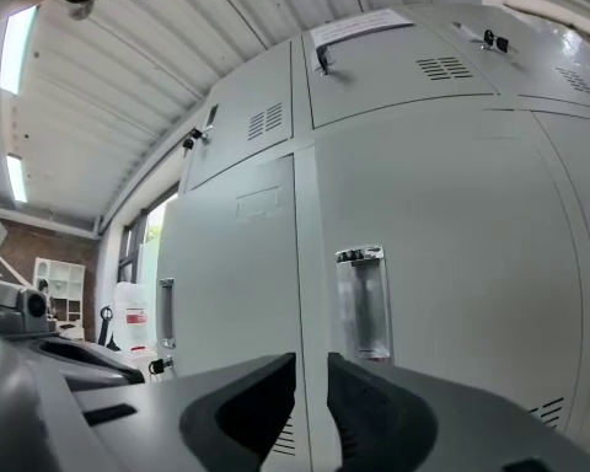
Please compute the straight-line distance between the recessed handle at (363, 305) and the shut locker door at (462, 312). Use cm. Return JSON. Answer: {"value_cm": 8.5}
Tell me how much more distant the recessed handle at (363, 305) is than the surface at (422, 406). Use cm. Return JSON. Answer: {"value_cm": 11.0}
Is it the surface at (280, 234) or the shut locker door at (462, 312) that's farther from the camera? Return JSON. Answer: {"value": "surface at (280, 234)"}
